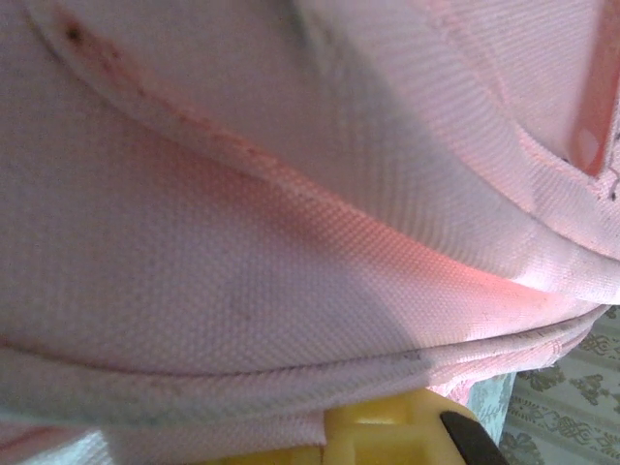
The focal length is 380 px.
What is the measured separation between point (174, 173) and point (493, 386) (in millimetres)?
541

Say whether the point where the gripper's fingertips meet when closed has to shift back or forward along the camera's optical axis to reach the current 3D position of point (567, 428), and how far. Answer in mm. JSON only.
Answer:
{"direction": "forward", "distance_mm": 502}

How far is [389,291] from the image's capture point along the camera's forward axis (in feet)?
0.335

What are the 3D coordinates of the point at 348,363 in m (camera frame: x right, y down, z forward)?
(0.009, 0.032, 0.093)

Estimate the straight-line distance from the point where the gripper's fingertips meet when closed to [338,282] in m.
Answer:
0.022

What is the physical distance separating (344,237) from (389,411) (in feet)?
0.135

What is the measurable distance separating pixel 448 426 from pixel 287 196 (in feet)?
0.182

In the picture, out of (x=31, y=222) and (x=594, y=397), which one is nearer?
(x=31, y=222)

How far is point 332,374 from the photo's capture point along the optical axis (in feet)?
0.290

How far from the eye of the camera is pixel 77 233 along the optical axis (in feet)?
0.238

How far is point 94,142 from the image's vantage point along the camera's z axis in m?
0.073

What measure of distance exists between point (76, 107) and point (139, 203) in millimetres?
21

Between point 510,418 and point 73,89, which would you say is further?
point 510,418

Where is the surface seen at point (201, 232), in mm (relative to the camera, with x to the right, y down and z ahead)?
(-24, 0, 81)

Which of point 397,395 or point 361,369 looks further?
point 361,369

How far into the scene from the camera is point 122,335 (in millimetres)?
73

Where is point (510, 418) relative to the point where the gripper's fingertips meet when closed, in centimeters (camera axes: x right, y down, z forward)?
(33.8, 28.5, 55.1)

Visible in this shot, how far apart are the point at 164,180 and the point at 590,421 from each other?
2.461 ft

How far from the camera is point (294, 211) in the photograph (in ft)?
0.291

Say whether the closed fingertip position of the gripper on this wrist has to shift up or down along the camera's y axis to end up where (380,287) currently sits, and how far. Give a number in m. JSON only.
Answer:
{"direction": "up", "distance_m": 0.020}

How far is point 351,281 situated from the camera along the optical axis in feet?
0.318

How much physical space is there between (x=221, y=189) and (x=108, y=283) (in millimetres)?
29

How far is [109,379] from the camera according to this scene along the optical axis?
0.072 meters

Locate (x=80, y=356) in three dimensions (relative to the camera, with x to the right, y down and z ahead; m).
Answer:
(-0.045, 0.024, 0.072)

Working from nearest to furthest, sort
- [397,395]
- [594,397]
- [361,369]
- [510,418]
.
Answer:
[397,395] < [361,369] < [594,397] < [510,418]

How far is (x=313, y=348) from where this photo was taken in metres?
0.091

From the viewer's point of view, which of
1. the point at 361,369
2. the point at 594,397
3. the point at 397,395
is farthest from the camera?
the point at 594,397
